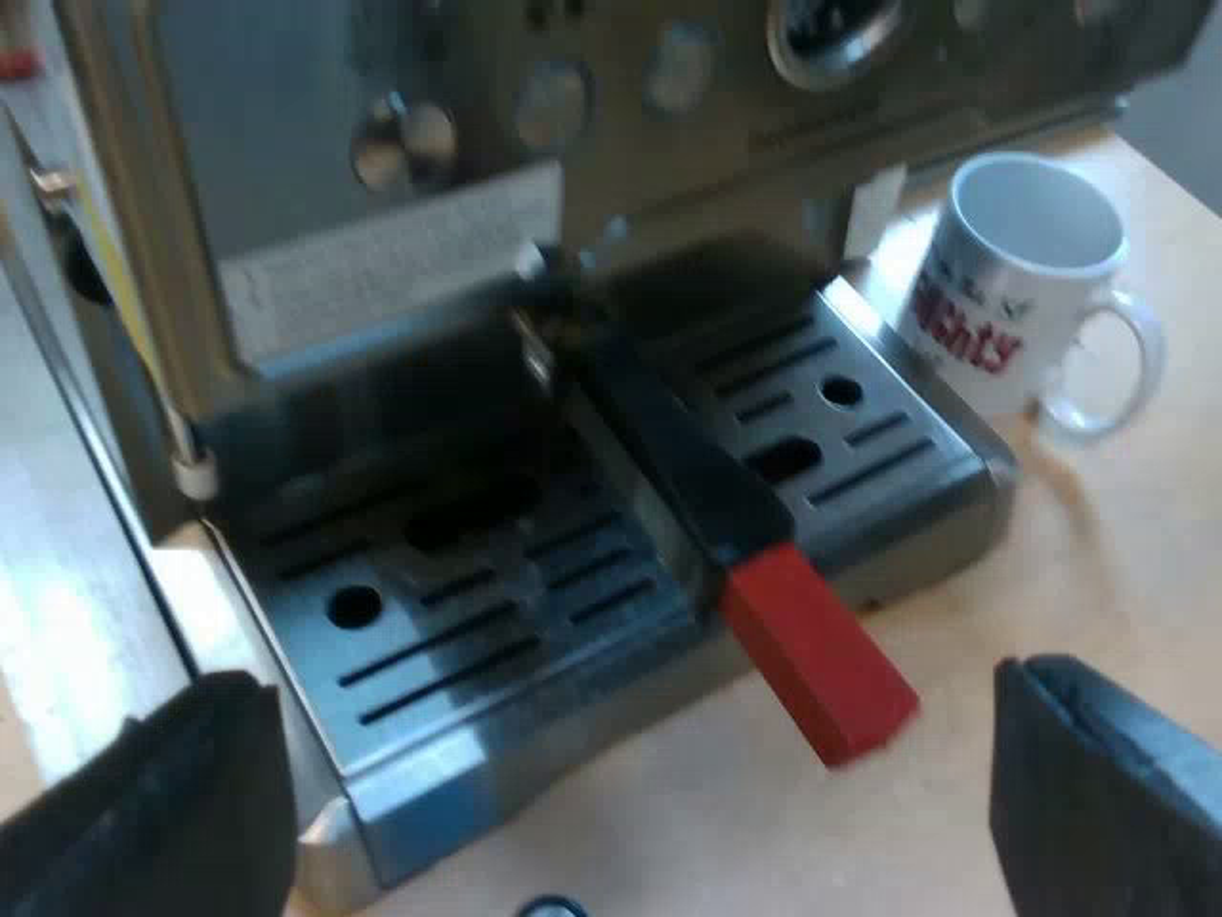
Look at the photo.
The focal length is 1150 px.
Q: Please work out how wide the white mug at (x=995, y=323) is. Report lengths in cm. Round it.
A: 11 cm
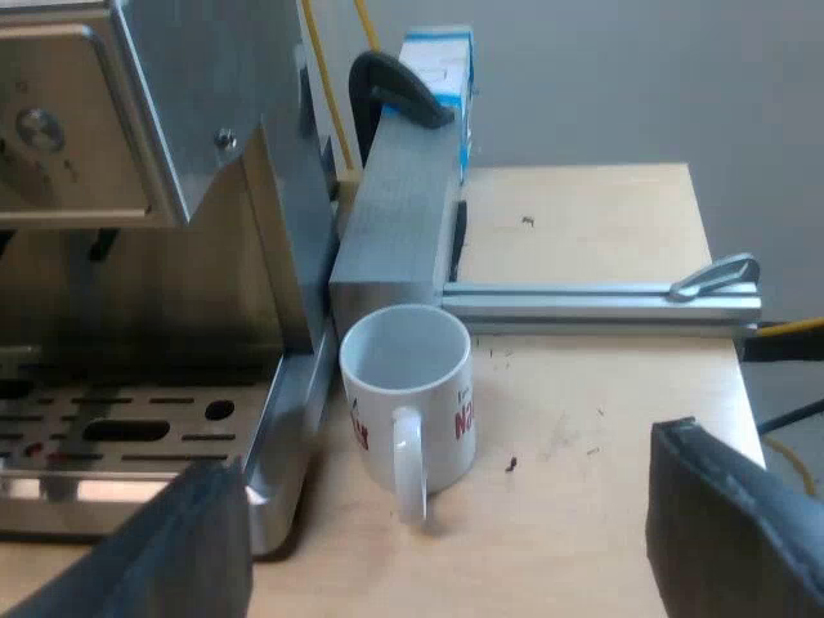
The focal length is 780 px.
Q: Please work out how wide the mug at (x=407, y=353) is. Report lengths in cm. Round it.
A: 8 cm
